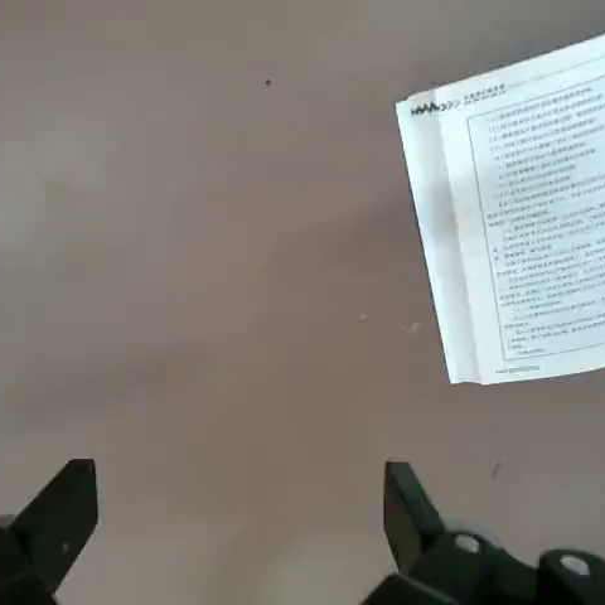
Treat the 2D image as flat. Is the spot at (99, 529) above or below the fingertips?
Below.

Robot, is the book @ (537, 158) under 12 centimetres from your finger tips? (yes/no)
No.

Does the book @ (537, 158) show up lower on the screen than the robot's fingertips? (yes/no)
No.

